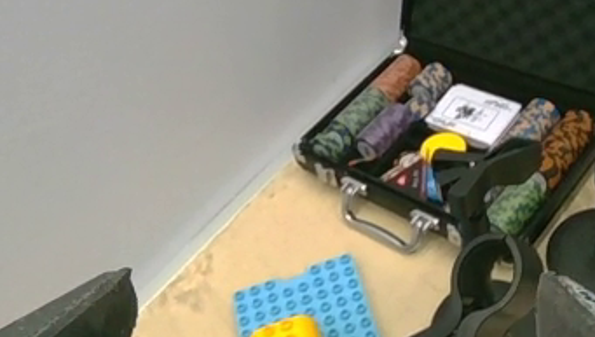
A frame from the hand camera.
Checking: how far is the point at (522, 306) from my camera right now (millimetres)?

430 millimetres

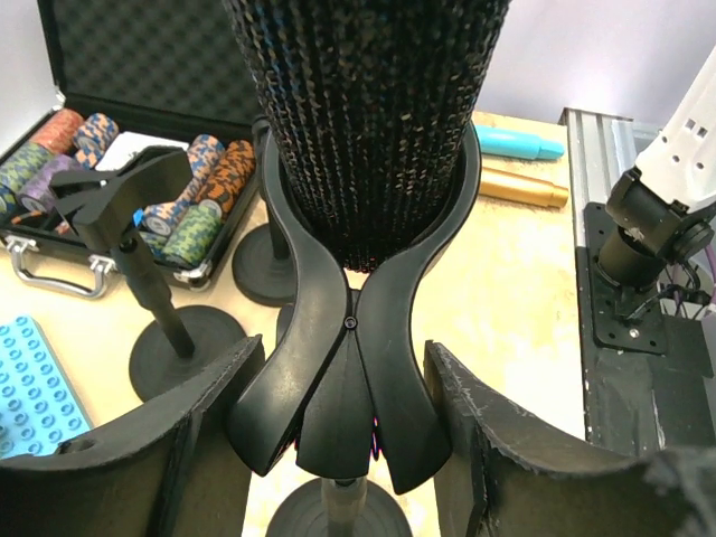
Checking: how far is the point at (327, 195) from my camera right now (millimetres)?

111 millimetres

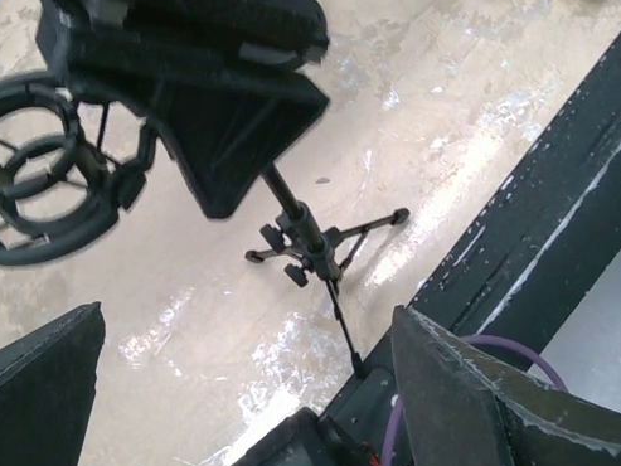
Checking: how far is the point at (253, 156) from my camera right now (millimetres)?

227 millimetres

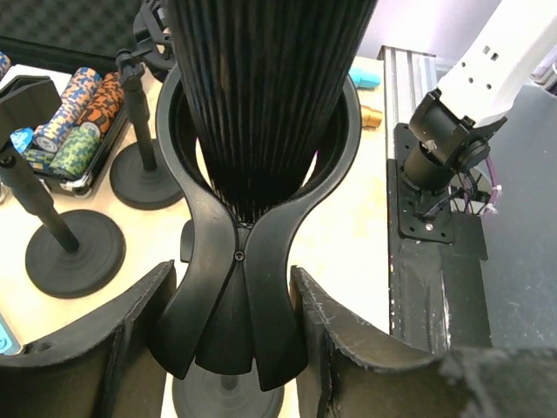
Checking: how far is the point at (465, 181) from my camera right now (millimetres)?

535 millimetres

